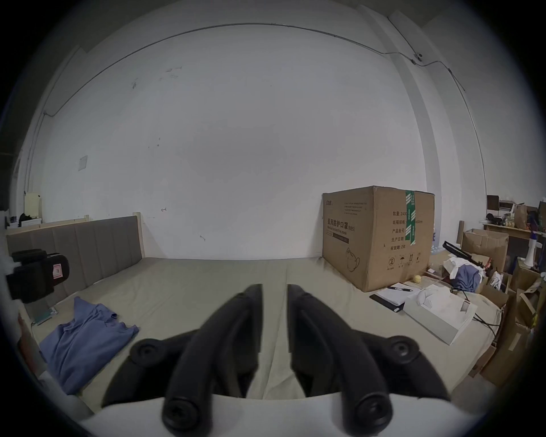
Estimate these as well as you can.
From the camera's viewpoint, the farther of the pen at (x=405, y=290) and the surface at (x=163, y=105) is the surface at (x=163, y=105).
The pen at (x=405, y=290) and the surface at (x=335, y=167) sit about 994 mm from each other.
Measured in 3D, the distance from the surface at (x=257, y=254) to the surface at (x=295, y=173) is 667 mm.
